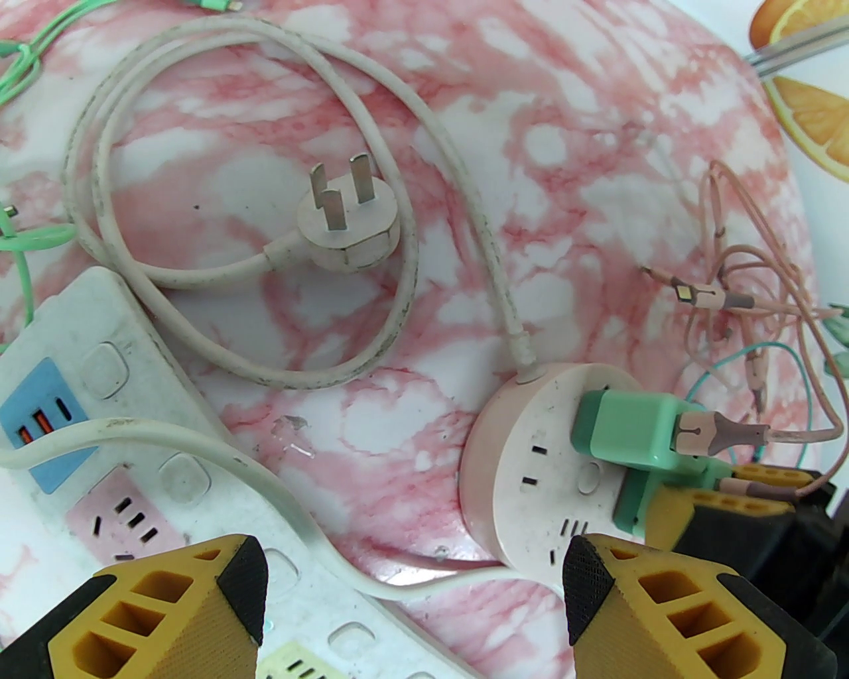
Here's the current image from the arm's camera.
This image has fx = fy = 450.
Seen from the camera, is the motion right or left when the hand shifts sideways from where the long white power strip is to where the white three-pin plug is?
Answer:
Right.
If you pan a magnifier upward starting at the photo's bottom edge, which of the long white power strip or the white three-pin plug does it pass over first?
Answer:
The long white power strip.
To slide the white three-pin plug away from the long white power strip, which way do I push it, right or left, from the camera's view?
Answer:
Right.
